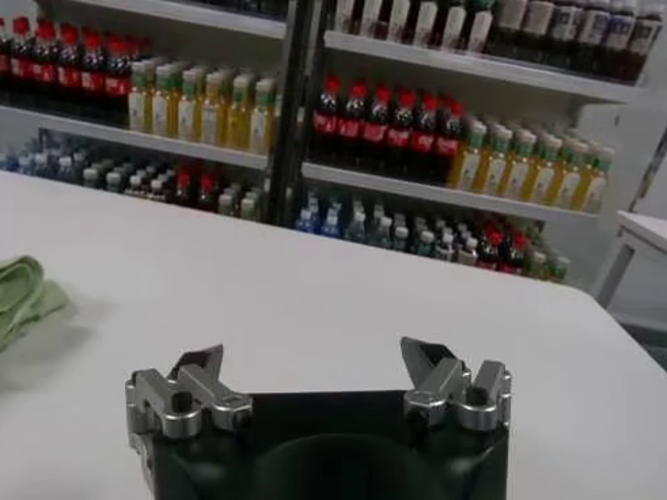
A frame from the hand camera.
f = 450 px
> Figure out whether point (378, 65) or point (423, 53) is nearer the camera. Use a full sentence.
Of point (423, 53) and point (378, 65), the shallower in depth is point (423, 53).
> Checking: how far is point (660, 435) from my camera right now in m? Use a full sentence.
The range from the camera to point (660, 435) is 0.405 metres.
> Tell me the distance from the viewpoint to point (605, 359). (in m) Use a full sentence.
The depth of point (605, 359) is 0.500 metres.
> Compute the depth difference, point (656, 241) minus point (57, 378). (in m) Use a full sentence.
From the viewpoint, point (656, 241) is farther than point (57, 378) by approximately 0.760 metres.
> What's the z-distance of point (352, 171) from the camera in m? Use a full sentence.
Point (352, 171) has a depth from the camera of 1.310 metres.
